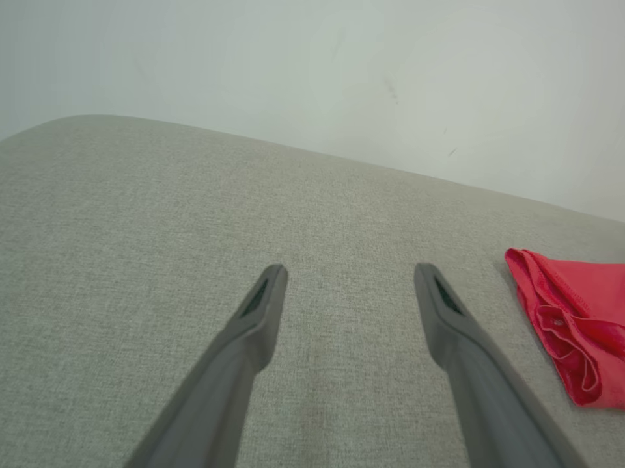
Input: Need depth of the point at (621, 387) from the camera. Give it in inches. Number only.
Output: 7.0
Input: Need depth of the point at (564, 213) from the camera. Give it in inches. Number only.
Output: 17.6
Input: Need depth of the point at (25, 58) from the camera. Give it in inches. Number only.
Output: 23.1
Input: Need depth of the point at (585, 422) from the camera. Give it in inches. Number only.
Output: 6.9
Input: Need depth of the point at (92, 365) from the camera. Give it in inches. Number only.
Output: 6.4
Input: Need depth of the point at (61, 212) from the camera. Give it in inches. Number only.
Output: 9.9
